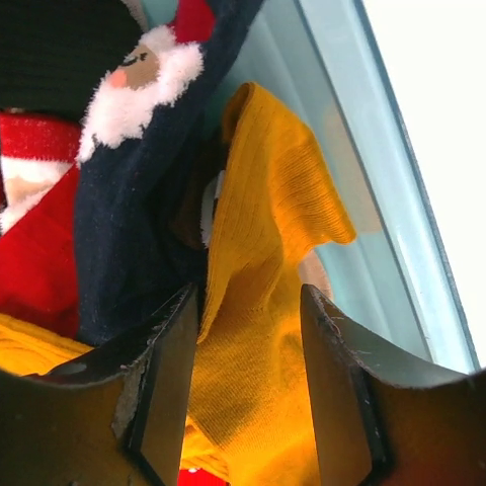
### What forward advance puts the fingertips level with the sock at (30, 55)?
About 4.7 cm, forward only.

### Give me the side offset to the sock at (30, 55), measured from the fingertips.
7.0 cm to the left or so.

